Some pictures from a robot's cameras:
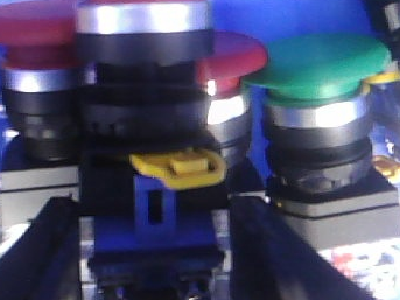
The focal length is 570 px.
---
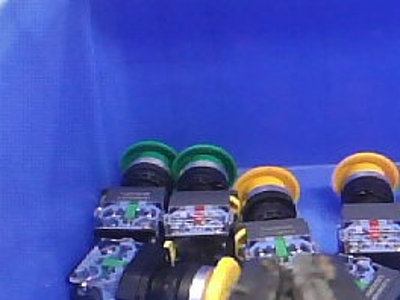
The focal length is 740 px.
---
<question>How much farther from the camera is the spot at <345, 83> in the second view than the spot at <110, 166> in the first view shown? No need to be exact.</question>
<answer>31 cm</answer>
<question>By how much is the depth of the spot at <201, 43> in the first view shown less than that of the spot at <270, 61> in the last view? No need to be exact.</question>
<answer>31 cm</answer>
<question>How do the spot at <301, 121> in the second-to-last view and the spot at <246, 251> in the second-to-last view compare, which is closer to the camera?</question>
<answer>the spot at <246, 251> in the second-to-last view</answer>
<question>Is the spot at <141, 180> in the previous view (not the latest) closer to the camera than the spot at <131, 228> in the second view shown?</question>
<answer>yes</answer>
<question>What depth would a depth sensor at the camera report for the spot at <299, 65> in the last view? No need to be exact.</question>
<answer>43 cm</answer>
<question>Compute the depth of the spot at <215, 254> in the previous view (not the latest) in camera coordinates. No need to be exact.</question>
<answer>11 cm</answer>
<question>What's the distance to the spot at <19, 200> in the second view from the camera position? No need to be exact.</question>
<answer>31 cm</answer>
